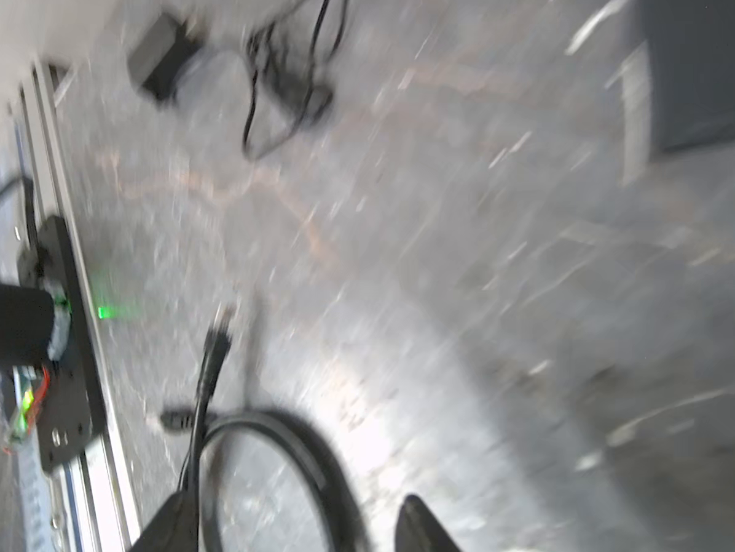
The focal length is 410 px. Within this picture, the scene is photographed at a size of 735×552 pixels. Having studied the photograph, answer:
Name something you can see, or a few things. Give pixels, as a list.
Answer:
- coiled black cable (278, 519)

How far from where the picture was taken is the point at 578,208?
0.165 m

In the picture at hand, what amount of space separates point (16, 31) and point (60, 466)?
431 millimetres

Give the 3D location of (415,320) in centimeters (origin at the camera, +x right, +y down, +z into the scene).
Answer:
(1.8, 1.8, 18.2)

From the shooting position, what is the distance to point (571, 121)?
0.564 feet

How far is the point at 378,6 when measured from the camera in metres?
0.219

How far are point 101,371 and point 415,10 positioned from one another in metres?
0.289

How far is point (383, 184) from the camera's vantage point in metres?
0.200

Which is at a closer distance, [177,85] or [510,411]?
[510,411]

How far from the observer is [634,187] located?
16.0cm

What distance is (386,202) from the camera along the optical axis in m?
0.198

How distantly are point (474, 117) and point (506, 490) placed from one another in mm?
138

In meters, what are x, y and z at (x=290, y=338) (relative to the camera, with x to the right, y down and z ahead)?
(-0.040, 0.030, 0.207)

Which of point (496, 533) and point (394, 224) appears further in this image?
point (394, 224)

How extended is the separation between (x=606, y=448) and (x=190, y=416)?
0.639 ft

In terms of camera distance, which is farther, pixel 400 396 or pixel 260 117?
pixel 260 117

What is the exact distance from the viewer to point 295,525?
0.188m

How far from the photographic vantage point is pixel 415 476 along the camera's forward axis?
171 millimetres
